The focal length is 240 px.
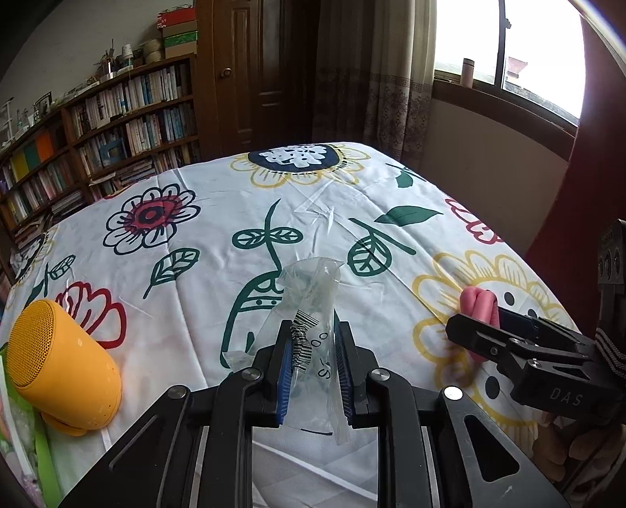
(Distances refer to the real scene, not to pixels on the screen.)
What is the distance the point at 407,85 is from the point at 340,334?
4.178 ft

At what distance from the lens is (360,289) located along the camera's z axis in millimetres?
202

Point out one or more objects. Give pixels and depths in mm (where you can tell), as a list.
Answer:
- dark wooden door [250, 68]: 1222 mm
- yellow mesh-fronted speaker [60, 364]
- bright window [510, 44]
- bookshelf [115, 127]
- crumpled clear plastic bag [313, 313]
- green-edged packet [21, 439]

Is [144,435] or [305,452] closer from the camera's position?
[144,435]

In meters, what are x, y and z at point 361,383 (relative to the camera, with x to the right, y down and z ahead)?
(0.016, 0.043, 0.071)

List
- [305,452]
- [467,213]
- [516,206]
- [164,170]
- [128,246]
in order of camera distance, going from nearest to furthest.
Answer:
[305,452] < [128,246] < [467,213] < [516,206] < [164,170]

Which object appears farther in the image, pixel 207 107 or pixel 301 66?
pixel 301 66

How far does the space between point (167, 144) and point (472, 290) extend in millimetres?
1518

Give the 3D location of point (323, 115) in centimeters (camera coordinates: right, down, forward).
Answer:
(7.0, -92.8, 143.0)

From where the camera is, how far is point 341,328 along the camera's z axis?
0.106 metres

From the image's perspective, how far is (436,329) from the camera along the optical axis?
6.85 inches

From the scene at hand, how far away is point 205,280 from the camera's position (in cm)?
19.6

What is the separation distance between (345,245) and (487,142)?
1.066 metres

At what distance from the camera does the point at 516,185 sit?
747 mm

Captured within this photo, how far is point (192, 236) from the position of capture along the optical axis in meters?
0.238

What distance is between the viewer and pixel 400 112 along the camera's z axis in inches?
40.01

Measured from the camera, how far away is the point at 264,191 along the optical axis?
1.020ft

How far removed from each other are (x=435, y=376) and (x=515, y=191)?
107.0cm
